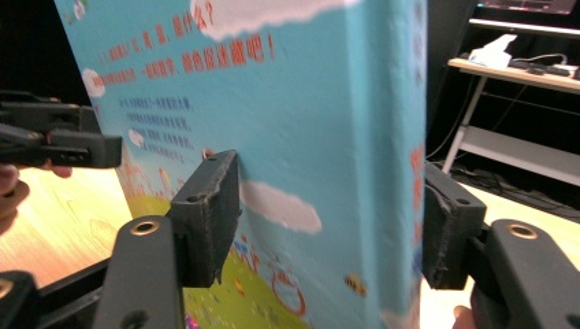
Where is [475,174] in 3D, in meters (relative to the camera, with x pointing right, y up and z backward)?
(1.246, -0.071, -1.977)

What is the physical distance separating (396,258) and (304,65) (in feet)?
0.166

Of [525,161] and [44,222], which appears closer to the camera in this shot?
[44,222]

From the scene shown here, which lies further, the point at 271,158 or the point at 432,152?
the point at 432,152

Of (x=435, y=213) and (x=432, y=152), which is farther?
(x=432, y=152)

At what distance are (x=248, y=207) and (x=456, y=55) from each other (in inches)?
65.05

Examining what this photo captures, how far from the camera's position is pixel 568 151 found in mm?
1541

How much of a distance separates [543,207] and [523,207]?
1.666m

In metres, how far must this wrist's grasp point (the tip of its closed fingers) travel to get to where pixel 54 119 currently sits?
0.238

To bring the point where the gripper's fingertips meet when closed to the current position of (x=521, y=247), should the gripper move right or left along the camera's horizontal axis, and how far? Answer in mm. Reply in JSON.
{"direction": "right", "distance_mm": 41}

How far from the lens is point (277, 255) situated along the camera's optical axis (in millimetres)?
103

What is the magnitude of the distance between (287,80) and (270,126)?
1.5 cm

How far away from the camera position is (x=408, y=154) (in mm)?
62

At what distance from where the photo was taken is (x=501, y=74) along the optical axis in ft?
3.966

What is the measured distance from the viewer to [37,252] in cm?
31.3

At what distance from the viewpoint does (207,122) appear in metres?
0.112

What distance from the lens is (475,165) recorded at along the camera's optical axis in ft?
6.586

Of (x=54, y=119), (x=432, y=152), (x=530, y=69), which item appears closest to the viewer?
(x=54, y=119)

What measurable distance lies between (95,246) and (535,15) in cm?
191.6

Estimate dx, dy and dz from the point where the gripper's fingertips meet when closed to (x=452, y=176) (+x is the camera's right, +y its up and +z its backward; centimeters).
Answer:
(105.9, -7.2, -182.7)

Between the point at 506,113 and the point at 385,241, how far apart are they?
2.028m

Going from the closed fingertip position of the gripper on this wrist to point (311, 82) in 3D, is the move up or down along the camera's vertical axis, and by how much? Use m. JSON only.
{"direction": "up", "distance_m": 0.025}

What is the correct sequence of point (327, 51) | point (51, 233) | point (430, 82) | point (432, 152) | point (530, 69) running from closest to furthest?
point (327, 51) < point (51, 233) < point (530, 69) < point (430, 82) < point (432, 152)

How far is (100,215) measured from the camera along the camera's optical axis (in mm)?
370

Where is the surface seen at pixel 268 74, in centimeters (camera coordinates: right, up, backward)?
(-0.5, 2.3, -7.8)

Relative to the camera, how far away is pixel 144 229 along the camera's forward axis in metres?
0.070

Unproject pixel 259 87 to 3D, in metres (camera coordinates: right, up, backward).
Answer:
(-0.008, 0.021, -0.082)
